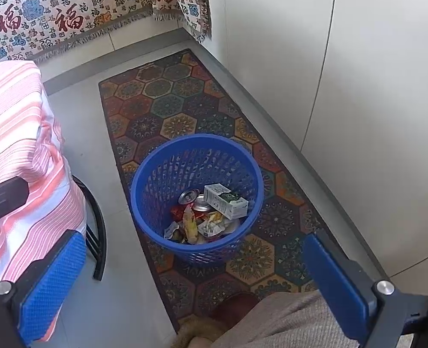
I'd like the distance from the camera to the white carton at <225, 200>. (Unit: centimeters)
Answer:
Maybe 58.5 cm.
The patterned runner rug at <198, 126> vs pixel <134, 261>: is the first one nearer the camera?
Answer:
no
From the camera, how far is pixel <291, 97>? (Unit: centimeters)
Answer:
Its depth is about 63.8 cm.
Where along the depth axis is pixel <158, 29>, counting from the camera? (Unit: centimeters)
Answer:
Roughly 111.6 cm from the viewpoint.
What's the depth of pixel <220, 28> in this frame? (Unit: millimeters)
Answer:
796 mm from the camera.
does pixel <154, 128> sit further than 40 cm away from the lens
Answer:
yes
